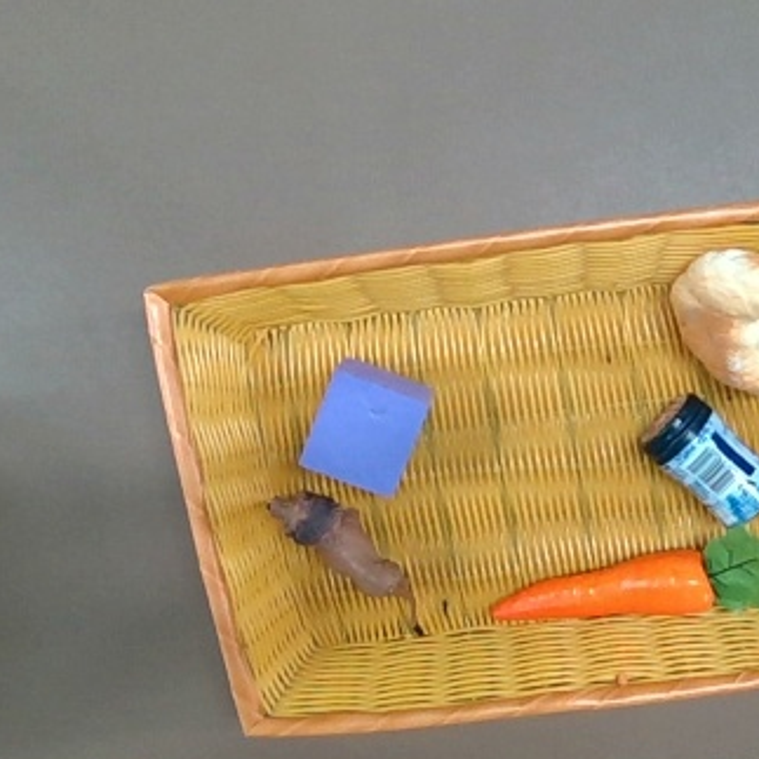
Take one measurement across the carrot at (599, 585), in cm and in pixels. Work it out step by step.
Actual size ≈ 11.9 cm
Endpoints: (523, 589), (709, 580)
Size in pixels = √((709 - 523)² + (589 - 580)²) = 186 px
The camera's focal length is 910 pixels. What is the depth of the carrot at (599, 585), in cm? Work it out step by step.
Depth = focal length × actual size / size in pixels = 910 × 11.9 / 186 = 58.2 cm
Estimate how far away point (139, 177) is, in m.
0.58
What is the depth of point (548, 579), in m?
0.60
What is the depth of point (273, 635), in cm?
57.8
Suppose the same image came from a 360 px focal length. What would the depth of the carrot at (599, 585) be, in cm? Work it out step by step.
Depth = focal length × actual size / size in pixels = 360 × 11.9 / 186 = 23.0 cm
